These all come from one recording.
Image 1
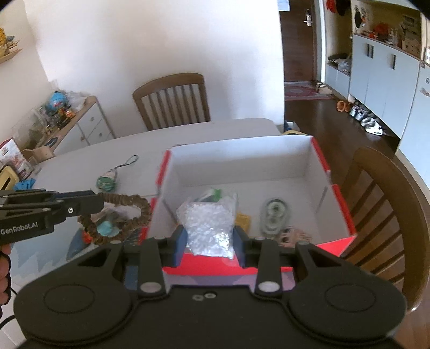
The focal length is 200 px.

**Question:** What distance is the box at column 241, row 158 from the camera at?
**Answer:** about 0.39 meters

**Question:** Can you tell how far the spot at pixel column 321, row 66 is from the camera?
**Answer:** about 2.23 meters

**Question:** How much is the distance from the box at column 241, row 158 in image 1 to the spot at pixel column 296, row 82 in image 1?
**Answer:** about 2.93 meters

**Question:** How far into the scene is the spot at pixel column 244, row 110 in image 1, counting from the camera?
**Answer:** about 1.34 meters

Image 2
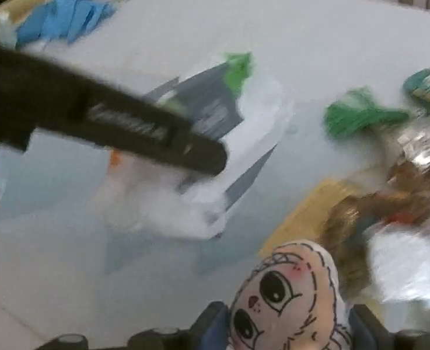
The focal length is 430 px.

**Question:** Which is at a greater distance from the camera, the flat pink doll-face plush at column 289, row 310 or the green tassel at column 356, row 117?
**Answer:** the green tassel

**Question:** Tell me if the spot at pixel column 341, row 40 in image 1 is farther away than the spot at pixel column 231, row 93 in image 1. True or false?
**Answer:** true

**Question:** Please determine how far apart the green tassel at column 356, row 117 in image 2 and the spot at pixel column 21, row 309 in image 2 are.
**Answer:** about 0.32 meters

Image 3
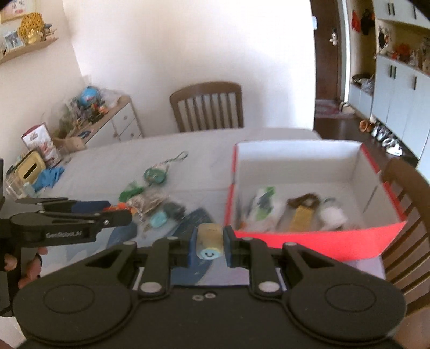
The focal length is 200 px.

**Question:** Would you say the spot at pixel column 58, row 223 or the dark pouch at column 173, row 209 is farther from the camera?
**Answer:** the dark pouch at column 173, row 209

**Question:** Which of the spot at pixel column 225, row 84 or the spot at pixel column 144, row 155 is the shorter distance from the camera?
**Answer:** the spot at pixel column 144, row 155

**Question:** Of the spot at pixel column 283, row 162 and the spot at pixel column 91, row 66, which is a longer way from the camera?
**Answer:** the spot at pixel column 91, row 66

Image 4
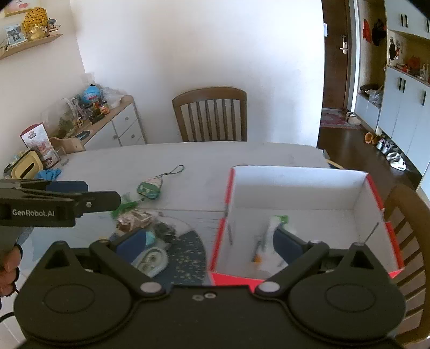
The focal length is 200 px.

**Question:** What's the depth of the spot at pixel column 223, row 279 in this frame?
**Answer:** about 0.23 meters

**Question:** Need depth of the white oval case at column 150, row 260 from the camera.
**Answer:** about 0.35 meters

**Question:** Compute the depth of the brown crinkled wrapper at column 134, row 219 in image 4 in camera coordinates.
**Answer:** about 0.40 meters

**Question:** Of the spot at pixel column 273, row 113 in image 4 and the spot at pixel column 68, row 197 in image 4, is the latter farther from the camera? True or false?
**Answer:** false

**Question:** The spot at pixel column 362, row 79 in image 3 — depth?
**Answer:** about 1.87 meters

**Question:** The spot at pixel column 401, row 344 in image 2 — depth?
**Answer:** about 0.09 meters

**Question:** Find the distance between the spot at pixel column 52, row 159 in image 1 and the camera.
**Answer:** about 0.75 meters

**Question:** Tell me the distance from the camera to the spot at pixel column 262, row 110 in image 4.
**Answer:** about 1.24 meters

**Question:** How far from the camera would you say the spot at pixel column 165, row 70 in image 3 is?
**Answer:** about 1.15 meters

